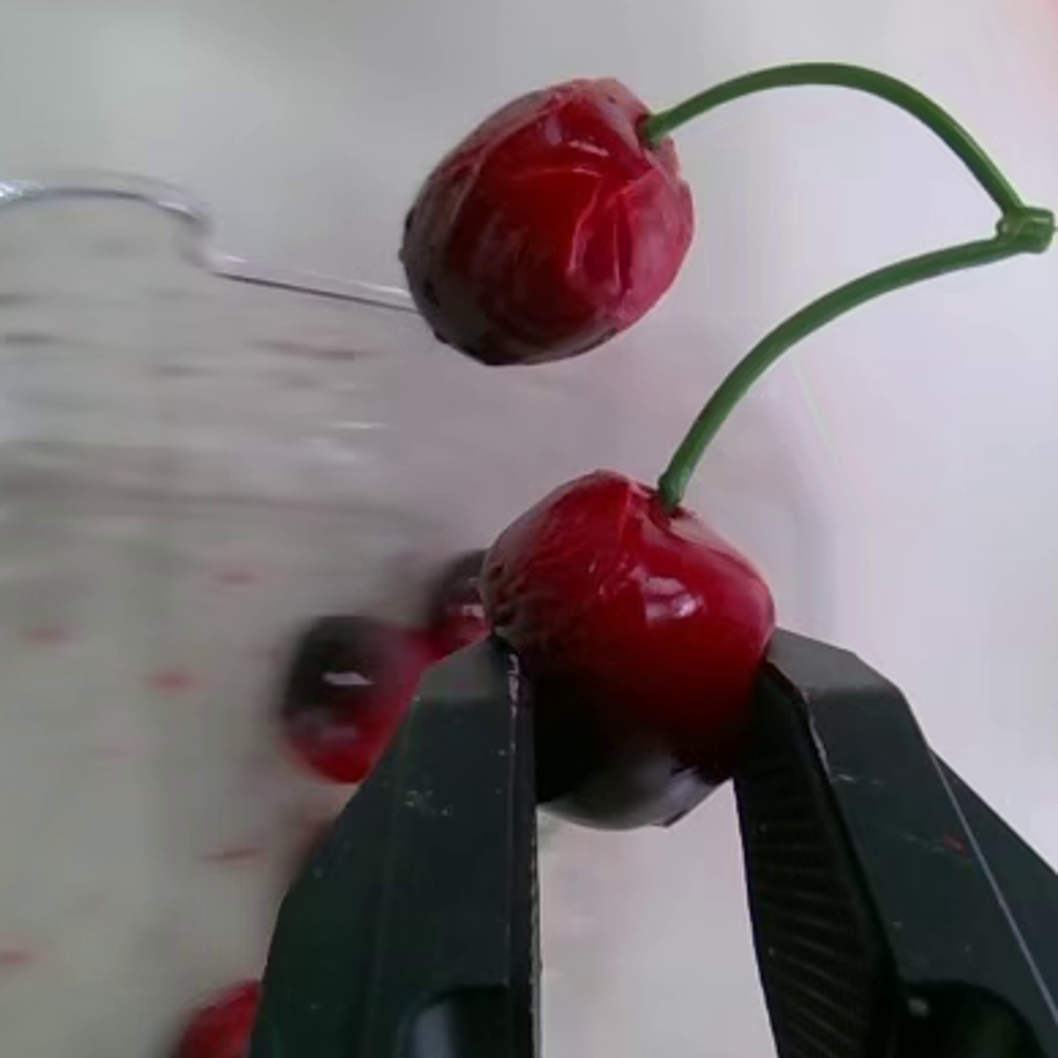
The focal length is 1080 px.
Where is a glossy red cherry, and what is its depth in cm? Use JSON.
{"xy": [549, 230], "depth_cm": 9.4}
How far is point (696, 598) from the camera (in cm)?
8.7
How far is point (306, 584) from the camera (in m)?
0.21
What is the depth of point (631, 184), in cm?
9.6
